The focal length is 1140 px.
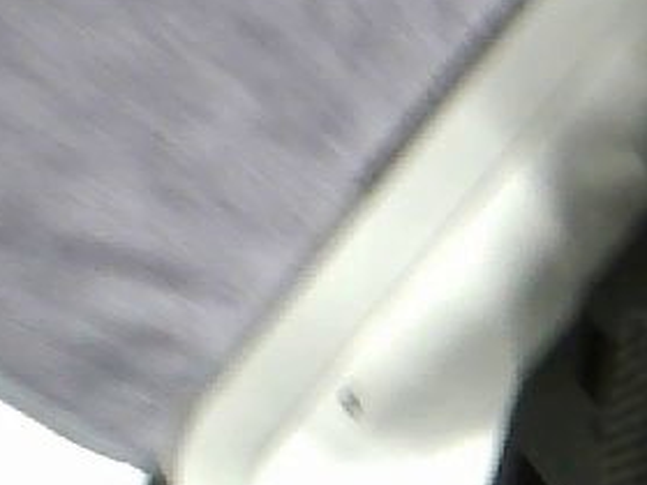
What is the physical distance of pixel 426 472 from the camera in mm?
598

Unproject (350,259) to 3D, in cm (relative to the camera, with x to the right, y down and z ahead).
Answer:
(1.2, 0.8, 52.7)

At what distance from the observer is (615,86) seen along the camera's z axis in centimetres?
52.4

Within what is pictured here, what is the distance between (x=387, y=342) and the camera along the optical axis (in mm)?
552

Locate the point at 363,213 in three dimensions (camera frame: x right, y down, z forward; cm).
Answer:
(1.8, -1.3, 52.0)

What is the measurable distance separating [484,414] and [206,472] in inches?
5.57

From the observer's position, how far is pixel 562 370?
0.552 metres

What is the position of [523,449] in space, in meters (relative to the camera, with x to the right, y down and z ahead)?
(0.091, 0.093, 0.542)

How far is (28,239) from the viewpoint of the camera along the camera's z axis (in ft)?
0.802

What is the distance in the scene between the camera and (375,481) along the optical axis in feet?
1.941

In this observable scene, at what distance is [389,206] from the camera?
1.708ft

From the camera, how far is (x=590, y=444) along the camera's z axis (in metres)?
0.495

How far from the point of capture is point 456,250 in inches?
21.19

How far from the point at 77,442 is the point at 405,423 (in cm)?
32.5
